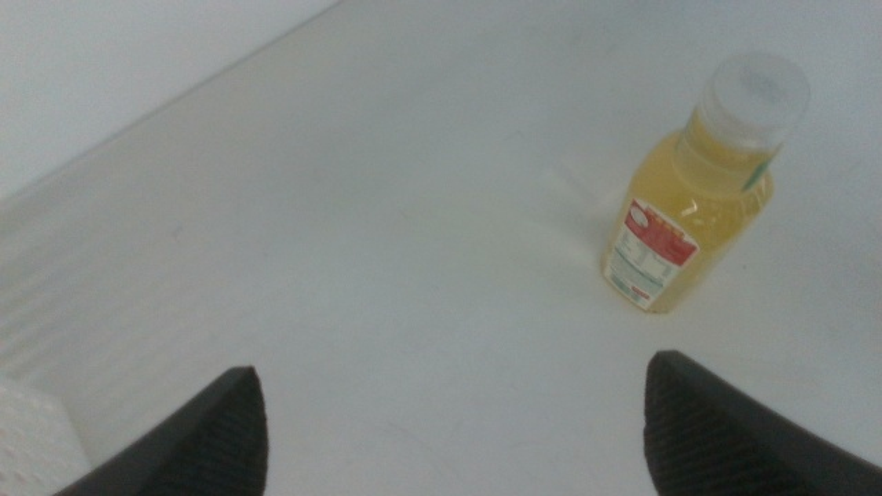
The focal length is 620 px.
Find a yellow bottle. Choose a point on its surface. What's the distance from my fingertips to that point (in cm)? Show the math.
Where the fingertips would meet: pixel (462, 409), depth ≈ 11.9 cm
Yellow bottle: pixel (696, 193), depth ≈ 29.4 cm
Ahead = object depth - fingertip depth = 29.4 - 11.9 = 17.5 cm
Right of the fingertips ≈ 11.6 cm
Down from the fingertips ≈ -5.6 cm
Straight-line distance = √(ahead² + right² + down²) = √(17.5² + 11.6² + (-5.6)²) = 21.7 cm
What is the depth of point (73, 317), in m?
0.477
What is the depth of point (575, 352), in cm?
41.7
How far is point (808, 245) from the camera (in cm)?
43.1
